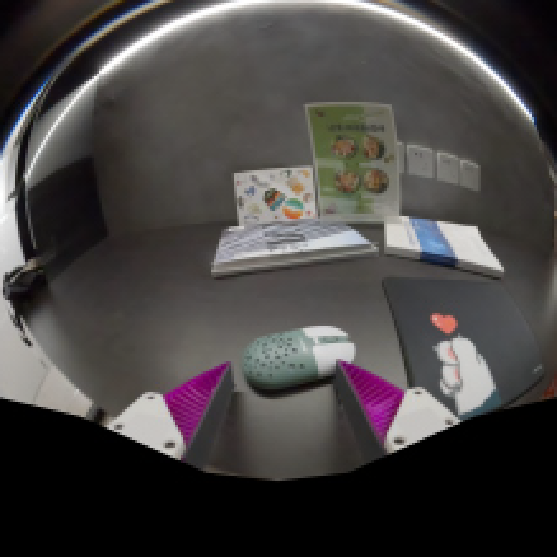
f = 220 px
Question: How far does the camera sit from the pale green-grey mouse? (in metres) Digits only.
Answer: 0.175

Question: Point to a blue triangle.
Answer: No blue triangle in view.

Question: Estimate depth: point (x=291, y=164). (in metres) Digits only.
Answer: 0.545

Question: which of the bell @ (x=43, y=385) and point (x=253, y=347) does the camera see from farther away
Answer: Not in this picture.

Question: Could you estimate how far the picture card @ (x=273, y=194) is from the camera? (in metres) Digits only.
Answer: 0.555

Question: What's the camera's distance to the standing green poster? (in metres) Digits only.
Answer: 0.450

